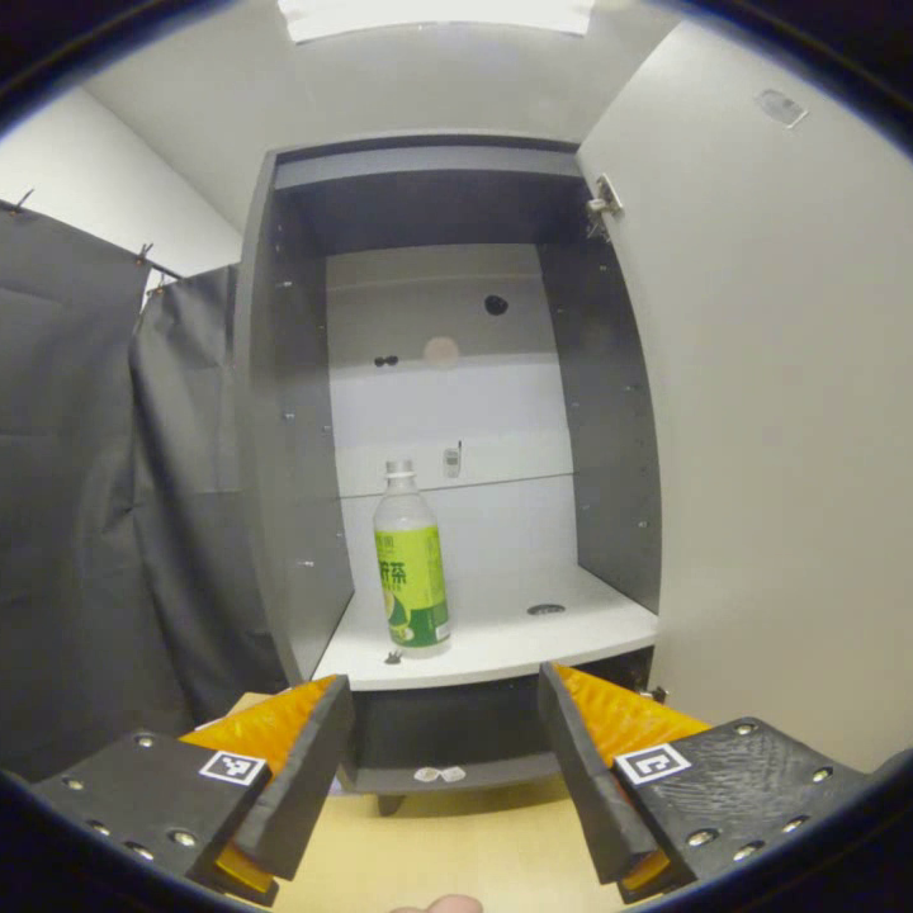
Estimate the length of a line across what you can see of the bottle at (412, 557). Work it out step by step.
Actual size ≈ 5.7 cm
Edge pixels: (379, 562), (440, 554)
Size in pixels = √((440 - 379)² + (562 - 554)²) = 62 px
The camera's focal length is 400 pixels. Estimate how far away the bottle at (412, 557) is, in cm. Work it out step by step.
Depth = focal length × actual size / size in pixels = 400 × 5.7 / 62 = 36.8 cm
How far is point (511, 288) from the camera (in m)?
0.611
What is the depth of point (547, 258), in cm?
55.9
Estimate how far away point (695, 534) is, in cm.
28.8
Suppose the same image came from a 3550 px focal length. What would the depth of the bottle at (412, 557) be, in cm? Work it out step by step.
Depth = focal length × actual size / size in pixels = 3550 × 5.7 / 62 = 326.4 cm
